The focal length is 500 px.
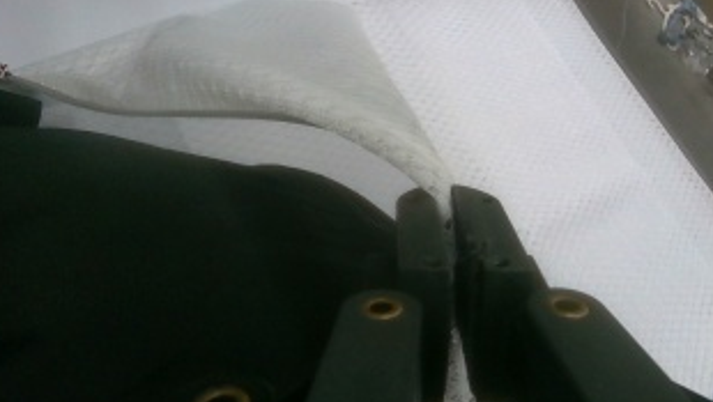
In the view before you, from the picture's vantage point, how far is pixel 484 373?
0.267 feet

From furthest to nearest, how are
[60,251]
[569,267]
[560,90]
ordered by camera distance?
[560,90], [569,267], [60,251]

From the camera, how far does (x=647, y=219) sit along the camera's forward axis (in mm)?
326

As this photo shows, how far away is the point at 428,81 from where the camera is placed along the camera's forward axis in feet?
1.029

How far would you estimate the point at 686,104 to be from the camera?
6.069 ft

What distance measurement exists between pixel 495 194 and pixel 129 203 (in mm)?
192

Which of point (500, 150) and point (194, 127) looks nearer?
point (194, 127)

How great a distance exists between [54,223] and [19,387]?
6.1 cm

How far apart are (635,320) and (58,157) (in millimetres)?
312

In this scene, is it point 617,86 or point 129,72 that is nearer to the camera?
point 129,72

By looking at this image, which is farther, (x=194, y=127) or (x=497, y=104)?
(x=497, y=104)

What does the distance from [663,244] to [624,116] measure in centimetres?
10.6

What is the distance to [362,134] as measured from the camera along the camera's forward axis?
152 mm

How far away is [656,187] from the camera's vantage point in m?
0.344

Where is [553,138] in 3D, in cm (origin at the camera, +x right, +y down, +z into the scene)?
(13.4, -4.2, 32.9)

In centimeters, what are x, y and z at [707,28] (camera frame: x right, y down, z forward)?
(140.9, -69.4, 187.6)

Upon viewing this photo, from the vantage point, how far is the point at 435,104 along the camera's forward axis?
0.307 metres

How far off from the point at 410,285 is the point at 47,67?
0.207 metres

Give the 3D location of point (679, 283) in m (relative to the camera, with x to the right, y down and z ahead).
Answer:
(0.211, 0.054, 0.310)

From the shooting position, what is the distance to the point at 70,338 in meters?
0.190

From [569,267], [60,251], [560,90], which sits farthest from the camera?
[560,90]

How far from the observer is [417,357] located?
0.063 m

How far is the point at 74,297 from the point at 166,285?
32mm
